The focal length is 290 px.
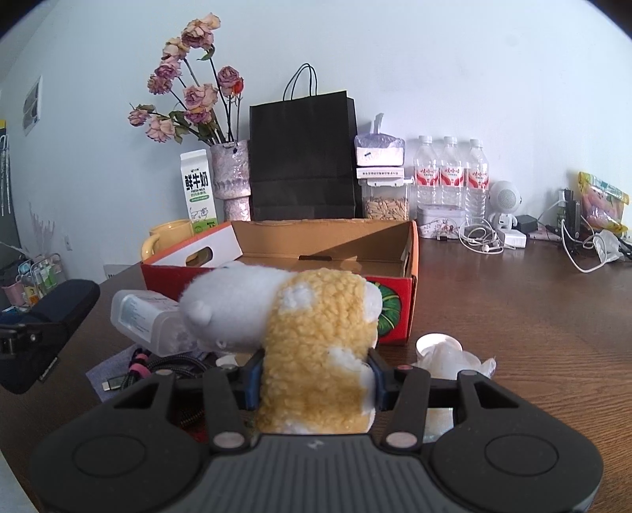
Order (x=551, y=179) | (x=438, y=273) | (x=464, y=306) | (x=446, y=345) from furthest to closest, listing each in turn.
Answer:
(x=551, y=179)
(x=438, y=273)
(x=464, y=306)
(x=446, y=345)

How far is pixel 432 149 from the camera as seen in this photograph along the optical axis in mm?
600

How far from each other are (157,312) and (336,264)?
0.295 meters

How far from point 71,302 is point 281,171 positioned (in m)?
0.550

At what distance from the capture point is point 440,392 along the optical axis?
3.32 inches

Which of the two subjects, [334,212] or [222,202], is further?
[222,202]

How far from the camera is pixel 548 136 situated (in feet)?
1.626

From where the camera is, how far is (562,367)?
19.6cm

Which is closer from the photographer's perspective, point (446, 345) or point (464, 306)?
point (446, 345)

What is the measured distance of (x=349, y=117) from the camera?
546 millimetres

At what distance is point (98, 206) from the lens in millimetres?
1007

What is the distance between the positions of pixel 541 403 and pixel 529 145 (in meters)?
0.667

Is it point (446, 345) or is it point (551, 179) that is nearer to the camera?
point (446, 345)

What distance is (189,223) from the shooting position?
0.543m

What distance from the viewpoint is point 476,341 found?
0.256 m

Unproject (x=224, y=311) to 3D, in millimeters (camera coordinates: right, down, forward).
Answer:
(-44, 13, 134)

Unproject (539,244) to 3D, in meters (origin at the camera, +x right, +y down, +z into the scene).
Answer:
(0.507, -0.091, 0.524)

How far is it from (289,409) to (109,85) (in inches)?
53.15

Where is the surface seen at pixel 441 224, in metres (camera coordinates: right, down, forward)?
(0.256, -0.123, 0.564)

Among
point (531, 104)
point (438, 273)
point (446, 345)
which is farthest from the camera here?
point (531, 104)

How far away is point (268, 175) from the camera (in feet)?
2.161

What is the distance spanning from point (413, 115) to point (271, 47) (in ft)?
1.387

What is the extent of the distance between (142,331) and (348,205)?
509mm
